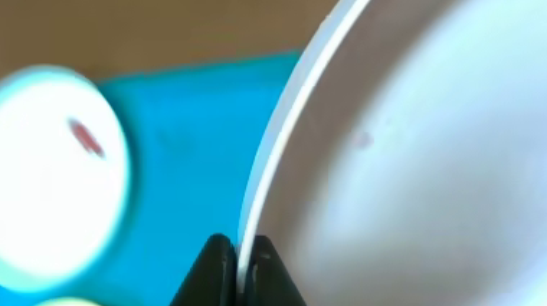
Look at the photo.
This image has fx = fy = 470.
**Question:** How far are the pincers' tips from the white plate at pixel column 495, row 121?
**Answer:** 6.9 centimetres in a straight line.

